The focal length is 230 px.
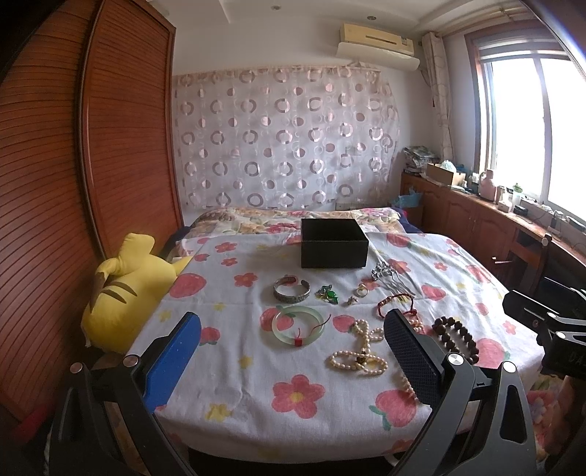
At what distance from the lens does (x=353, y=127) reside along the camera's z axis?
6.353 feet

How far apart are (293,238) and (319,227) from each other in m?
0.074

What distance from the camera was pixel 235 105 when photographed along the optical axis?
5.844 ft

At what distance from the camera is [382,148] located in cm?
202.2

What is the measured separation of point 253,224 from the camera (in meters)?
1.376

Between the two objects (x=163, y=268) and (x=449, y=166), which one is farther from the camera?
(x=449, y=166)

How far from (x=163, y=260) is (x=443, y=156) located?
2.413 metres

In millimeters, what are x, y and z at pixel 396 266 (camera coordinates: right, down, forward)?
(212, 34, 425)

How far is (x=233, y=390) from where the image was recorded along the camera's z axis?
204 mm

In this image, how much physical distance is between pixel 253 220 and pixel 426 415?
4.496 ft

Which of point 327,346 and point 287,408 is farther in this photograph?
point 327,346

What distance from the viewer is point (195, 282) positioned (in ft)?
1.285

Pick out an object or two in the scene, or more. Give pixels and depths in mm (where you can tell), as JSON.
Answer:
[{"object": "pale green bangle", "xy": [297, 325]}, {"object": "yellow plush toy", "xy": [121, 293], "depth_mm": 472}, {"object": "wooden wardrobe", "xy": [55, 182]}]

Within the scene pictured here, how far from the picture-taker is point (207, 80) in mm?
1626

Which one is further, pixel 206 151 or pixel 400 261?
pixel 206 151

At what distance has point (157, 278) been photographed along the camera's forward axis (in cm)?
60.2

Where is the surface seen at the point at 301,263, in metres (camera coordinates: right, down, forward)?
(0.017, 0.027, 0.425)

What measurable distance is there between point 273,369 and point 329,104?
225.1 cm
